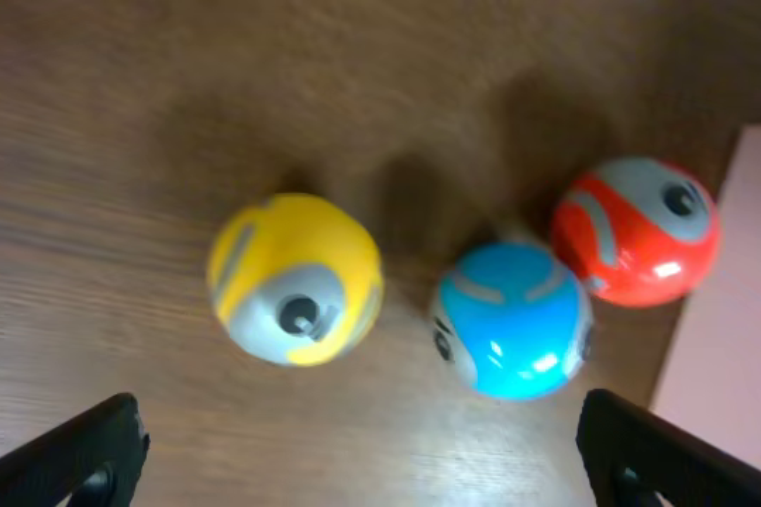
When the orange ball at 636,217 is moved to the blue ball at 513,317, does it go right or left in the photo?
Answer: left
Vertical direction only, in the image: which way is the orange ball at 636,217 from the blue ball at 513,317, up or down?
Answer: up
